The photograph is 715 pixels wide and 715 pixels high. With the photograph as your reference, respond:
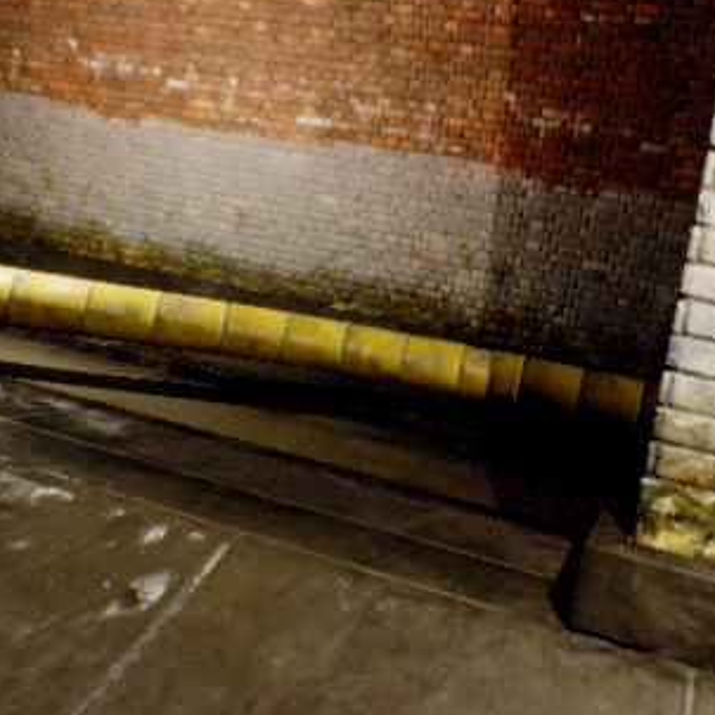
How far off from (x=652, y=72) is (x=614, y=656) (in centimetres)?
581

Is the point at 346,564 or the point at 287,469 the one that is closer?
the point at 346,564

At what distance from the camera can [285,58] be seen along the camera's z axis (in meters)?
7.77

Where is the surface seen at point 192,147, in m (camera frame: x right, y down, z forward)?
(-1.65, -2.22, 8.38)

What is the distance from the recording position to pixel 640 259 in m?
6.46

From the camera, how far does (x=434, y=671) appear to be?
1772 mm

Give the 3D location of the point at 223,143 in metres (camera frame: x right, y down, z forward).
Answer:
(-1.31, -2.25, 8.21)

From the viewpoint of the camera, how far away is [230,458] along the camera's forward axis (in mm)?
2955

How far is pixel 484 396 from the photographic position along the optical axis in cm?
593

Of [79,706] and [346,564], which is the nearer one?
[79,706]

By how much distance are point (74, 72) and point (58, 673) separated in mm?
8378

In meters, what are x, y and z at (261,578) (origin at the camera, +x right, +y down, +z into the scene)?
(-0.23, 0.57, 2.05)

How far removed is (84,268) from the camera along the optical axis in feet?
29.3

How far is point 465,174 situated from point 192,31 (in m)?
3.30

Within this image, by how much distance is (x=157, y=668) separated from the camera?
6.11 ft

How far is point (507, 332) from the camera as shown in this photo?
704cm

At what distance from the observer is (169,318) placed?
19.6 feet

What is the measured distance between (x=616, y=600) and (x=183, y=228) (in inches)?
291

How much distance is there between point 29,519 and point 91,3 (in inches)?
308

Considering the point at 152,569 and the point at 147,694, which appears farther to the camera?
the point at 152,569

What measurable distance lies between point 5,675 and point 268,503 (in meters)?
0.85

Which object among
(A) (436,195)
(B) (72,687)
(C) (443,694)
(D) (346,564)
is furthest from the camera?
(A) (436,195)

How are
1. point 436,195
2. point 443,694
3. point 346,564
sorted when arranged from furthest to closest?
point 436,195 > point 346,564 > point 443,694
